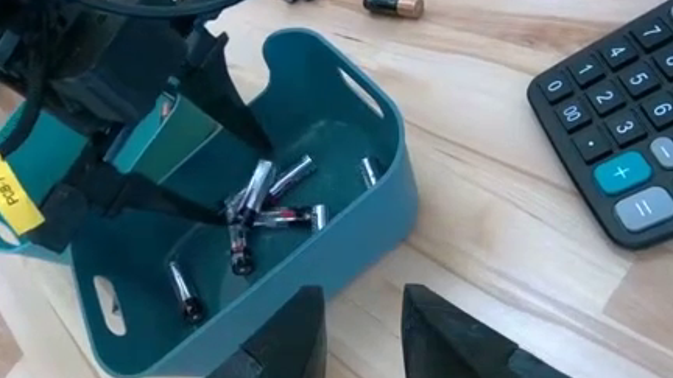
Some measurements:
Would the black copper-ended battery at <384, 2> take up less of the picture if it were relocated to the black calculator's position?
No.
If this image were projected onto a thin screen and watched from in front of the screen, would the black copper-ended battery at <384, 2> appear to the right or left of the black calculator?
Left.
A shout from the camera bounces off each object. Which of the black copper-ended battery at <384, 2> or the black calculator sends its echo back slower?
The black copper-ended battery.
If the black copper-ended battery at <384, 2> tows the black calculator behind it, which way is the pair heading in the image, left or right?
Left.
With y measured downward from the top of the image, whose center has the higher y number, the black calculator or the black copper-ended battery at <384, 2>?
The black calculator.
